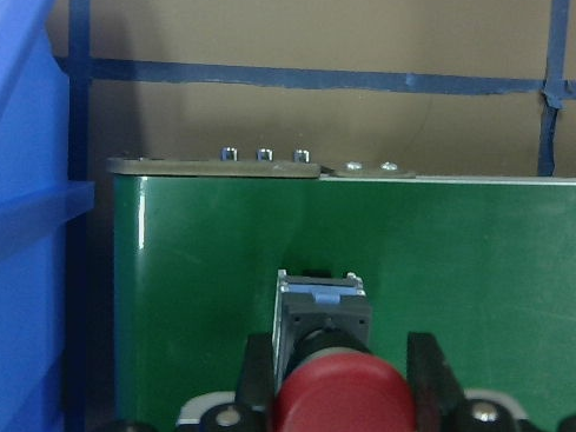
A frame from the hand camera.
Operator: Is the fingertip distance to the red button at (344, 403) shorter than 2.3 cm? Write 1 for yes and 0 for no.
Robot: 0
